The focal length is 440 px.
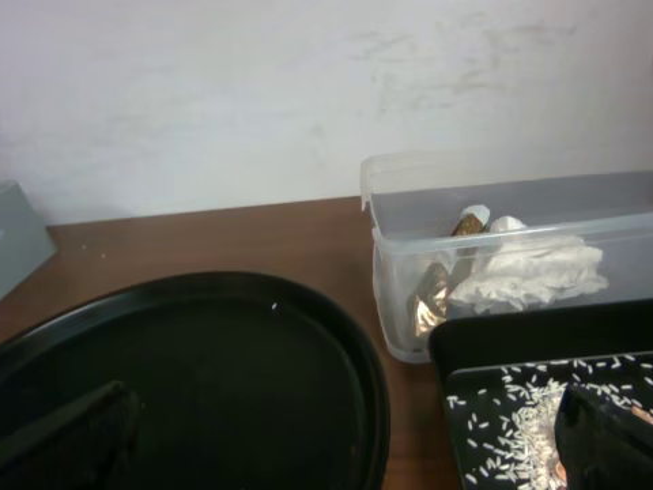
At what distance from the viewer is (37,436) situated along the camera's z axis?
70 mm

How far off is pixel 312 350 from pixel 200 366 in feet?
0.30

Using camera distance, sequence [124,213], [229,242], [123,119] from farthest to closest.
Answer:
1. [124,213]
2. [123,119]
3. [229,242]

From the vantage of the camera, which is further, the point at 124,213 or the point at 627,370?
the point at 124,213

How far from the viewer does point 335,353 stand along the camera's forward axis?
0.35 metres

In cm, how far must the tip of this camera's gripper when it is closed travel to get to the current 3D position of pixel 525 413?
22.9

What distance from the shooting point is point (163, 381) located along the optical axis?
354mm

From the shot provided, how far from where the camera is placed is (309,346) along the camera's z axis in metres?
0.36

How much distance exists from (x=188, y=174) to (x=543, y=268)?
496mm

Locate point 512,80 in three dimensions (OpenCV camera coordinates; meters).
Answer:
(0.228, -0.201, 0.530)

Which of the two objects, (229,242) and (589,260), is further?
(229,242)

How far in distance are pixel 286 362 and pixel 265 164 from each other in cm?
33.8

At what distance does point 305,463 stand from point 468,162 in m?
0.32

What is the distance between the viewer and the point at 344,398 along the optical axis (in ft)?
1.02

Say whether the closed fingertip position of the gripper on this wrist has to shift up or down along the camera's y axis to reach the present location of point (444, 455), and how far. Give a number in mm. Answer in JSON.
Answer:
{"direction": "down", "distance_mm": 92}

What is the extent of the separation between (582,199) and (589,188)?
14mm

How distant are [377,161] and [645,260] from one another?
0.24 metres

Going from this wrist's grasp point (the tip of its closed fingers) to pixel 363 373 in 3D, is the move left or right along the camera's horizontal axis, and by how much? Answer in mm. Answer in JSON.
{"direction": "right", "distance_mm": 24}

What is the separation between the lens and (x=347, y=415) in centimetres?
29.7

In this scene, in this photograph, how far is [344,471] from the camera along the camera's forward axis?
0.26m

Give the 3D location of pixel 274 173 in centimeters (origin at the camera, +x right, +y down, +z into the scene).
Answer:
(-7.3, -10.0, 62.1)

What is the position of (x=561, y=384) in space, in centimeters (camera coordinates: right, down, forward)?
(15.8, 9.4, 28.9)

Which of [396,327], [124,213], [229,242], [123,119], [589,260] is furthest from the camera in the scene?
[124,213]

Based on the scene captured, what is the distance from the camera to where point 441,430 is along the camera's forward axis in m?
0.28

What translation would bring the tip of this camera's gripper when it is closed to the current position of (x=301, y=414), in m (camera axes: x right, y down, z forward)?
(-0.021, 0.082, 0.210)

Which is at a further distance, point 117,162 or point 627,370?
point 117,162

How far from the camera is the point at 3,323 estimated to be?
47.1 centimetres
